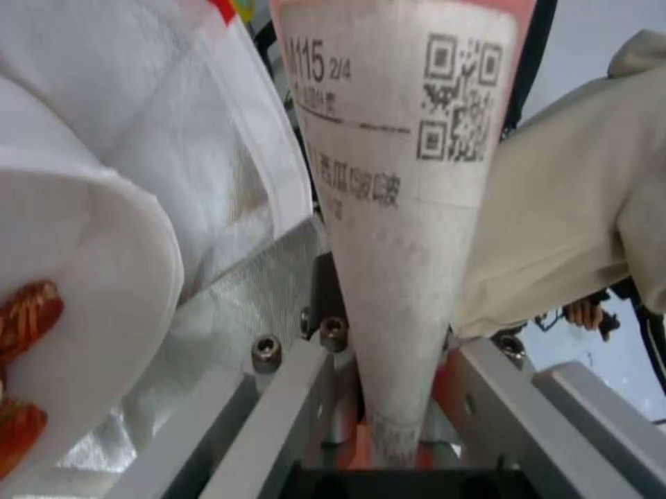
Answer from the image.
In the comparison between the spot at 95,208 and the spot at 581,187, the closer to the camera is the spot at 95,208.
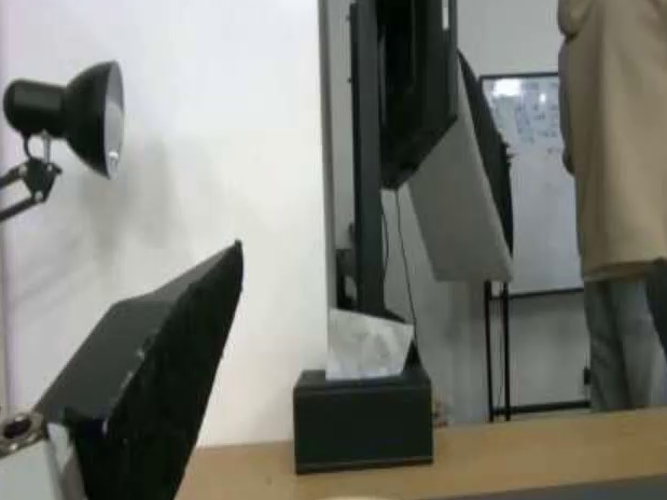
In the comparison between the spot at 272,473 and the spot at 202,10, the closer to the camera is the spot at 272,473.
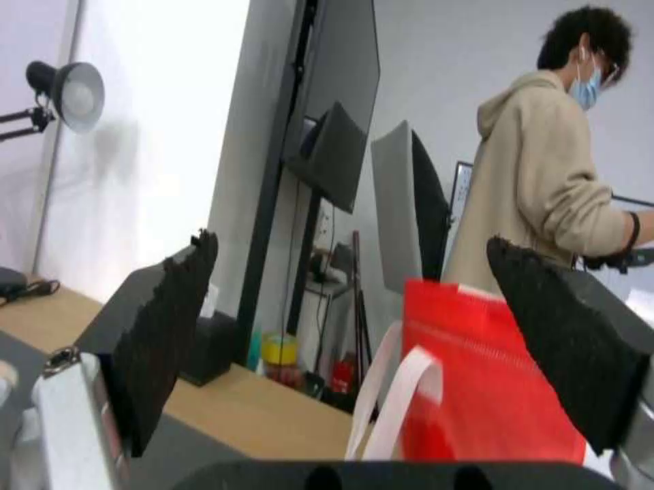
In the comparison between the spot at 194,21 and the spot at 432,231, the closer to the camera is the spot at 194,21.
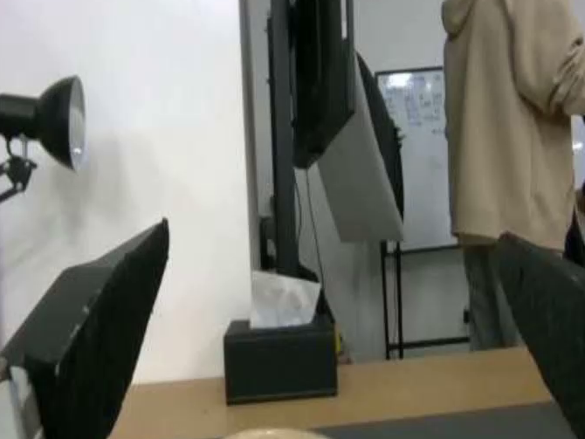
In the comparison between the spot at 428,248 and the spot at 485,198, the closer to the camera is the spot at 485,198.
